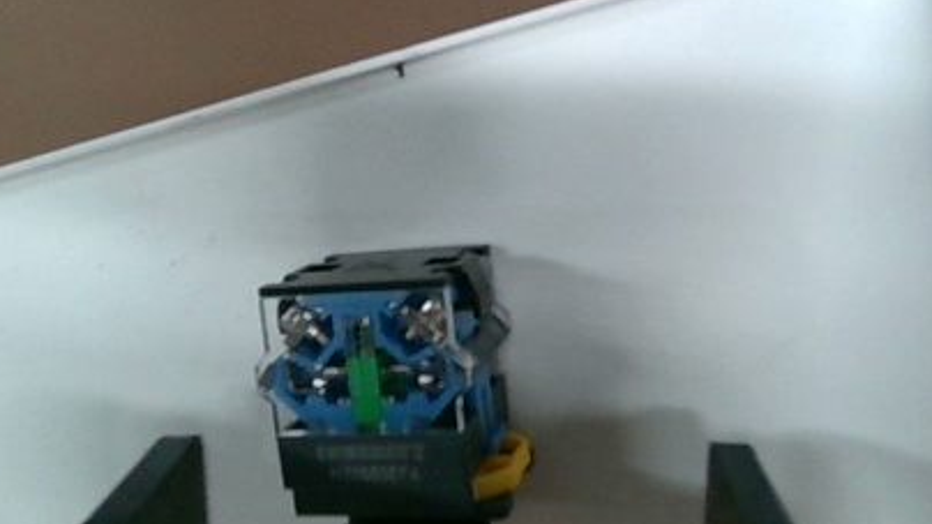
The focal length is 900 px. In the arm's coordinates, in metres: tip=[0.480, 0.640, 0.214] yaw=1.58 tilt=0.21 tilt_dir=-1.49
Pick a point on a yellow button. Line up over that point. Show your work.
Yellow button: pixel (381, 412)
Going straight down, the gripper lands at: (463, 462)
Gap right in the picture ≈ -0.013 m
Gap up in the picture ≈ 0.012 m
Picture right, in the arm's axes = (cos(yaw), sin(yaw)) = (cos(1.58), sin(1.58)) = (-0.009, 1.000)
Picture up, in the arm's axes = (-sin(yaw), cos(yaw)) = (-1.000, -0.009)
Move = gap right × picture right + gap up × picture up = -0.013 × (-0.009, 1.000) + 0.012 × (-1.000, -0.009) = (-0.012, -0.013) m
Goal = tip + move = (0.480, 0.640) + (-0.012, -0.013) = (0.468, 0.627) m
Length of the move = √((-0.012)² + (-0.013)²) = 0.018 m
Already lined up (within 0.02 m)? 0.018 < 0.02, so yes
